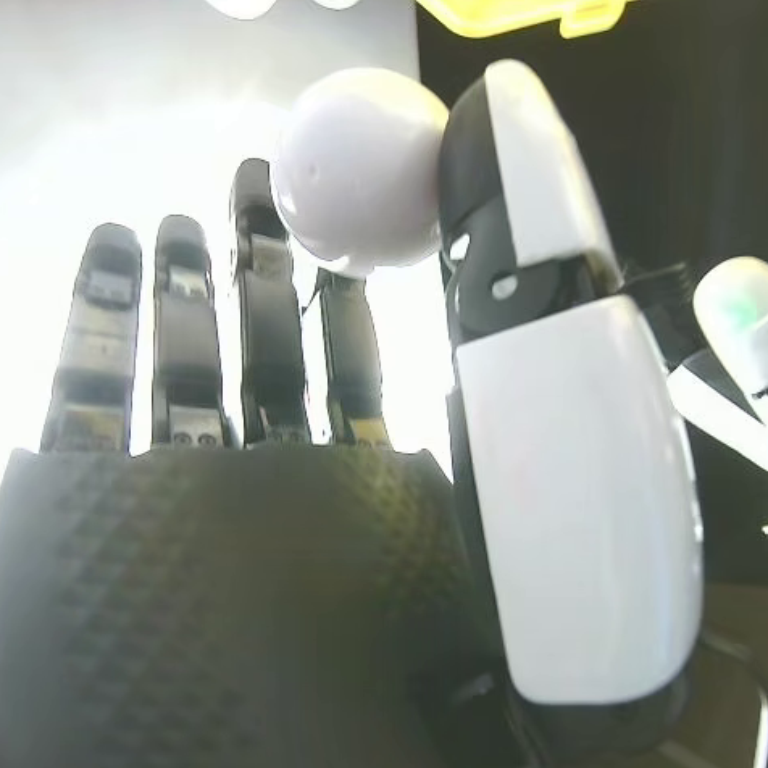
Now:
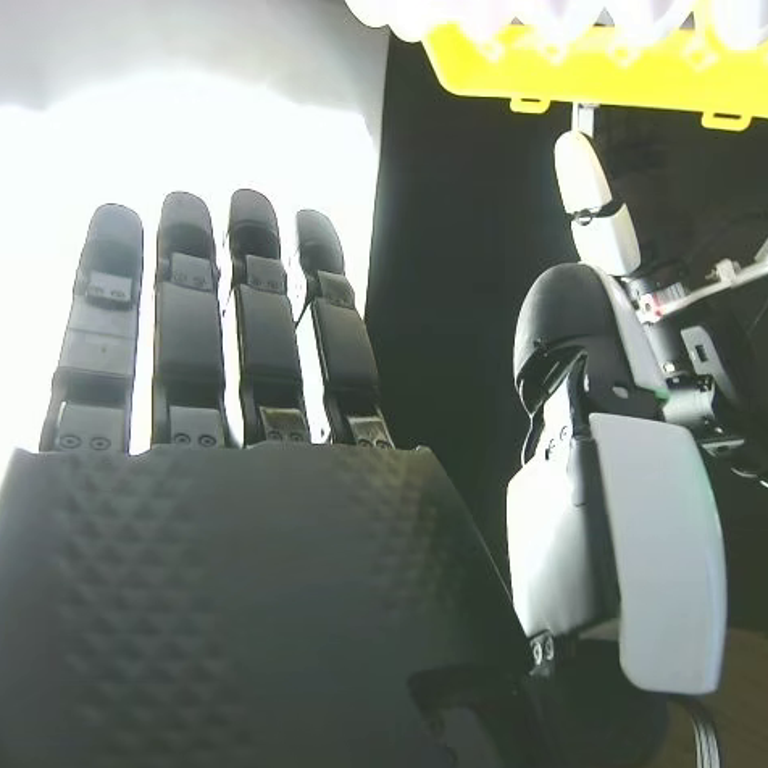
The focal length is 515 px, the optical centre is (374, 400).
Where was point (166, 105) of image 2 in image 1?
[125, 197]
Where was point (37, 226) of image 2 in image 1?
[21, 391]
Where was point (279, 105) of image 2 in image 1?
[270, 131]
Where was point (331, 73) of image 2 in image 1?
[330, 60]
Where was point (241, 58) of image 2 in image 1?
[203, 98]
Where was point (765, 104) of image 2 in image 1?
out of view
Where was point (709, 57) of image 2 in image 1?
out of view
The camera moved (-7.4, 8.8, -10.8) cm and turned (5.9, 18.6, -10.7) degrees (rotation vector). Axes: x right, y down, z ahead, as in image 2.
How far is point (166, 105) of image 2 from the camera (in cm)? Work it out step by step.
In image 1: (125, 197)
Lens distortion: too large to triangulate
Estimated depth ≈ 38.0 cm
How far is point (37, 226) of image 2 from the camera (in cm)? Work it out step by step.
In image 1: (21, 391)
Lens distortion: too large to triangulate
Estimated depth ≈ 32.8 cm
